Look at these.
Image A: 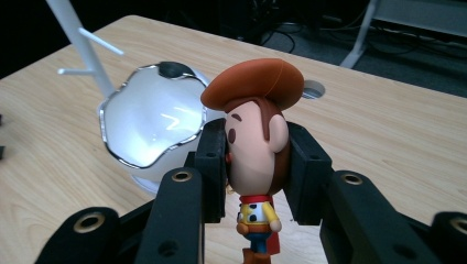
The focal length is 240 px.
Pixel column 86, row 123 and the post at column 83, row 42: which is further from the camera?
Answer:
Pixel column 86, row 123.
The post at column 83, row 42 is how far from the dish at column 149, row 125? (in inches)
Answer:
Roughly 5.0 inches.
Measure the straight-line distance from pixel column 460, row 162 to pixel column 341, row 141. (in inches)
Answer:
Roughly 5.2 inches.
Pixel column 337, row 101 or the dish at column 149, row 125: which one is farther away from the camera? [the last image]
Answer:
Pixel column 337, row 101.
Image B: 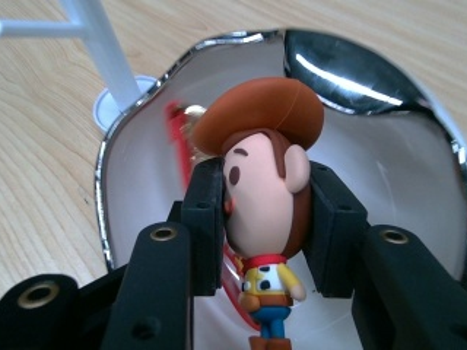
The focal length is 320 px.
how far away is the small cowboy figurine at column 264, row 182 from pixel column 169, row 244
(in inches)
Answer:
Roughly 1.2 inches.
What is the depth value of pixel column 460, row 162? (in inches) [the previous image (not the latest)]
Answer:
Roughly 11.1 inches.
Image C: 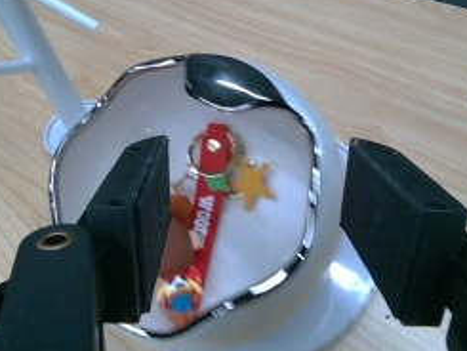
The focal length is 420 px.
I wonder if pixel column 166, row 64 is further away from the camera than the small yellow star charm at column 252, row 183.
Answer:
No.
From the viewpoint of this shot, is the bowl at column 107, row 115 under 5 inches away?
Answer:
No.
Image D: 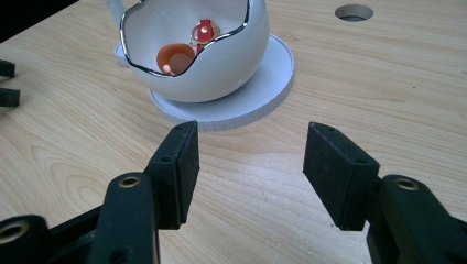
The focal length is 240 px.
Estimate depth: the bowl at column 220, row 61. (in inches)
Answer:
Roughly 7.1 inches.
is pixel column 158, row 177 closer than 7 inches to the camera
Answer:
Yes.
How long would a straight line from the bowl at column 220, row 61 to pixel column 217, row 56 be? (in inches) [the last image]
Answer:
Roughly 0.2 inches.
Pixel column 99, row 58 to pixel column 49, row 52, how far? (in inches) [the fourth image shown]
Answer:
Roughly 4.6 inches.
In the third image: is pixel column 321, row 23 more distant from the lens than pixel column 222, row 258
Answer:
Yes.
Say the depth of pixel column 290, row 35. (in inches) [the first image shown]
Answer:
Roughly 68.3 inches.
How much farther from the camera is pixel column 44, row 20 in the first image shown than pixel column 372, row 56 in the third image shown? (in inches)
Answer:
15.2 inches.
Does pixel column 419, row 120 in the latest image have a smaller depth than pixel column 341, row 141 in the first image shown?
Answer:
Yes.
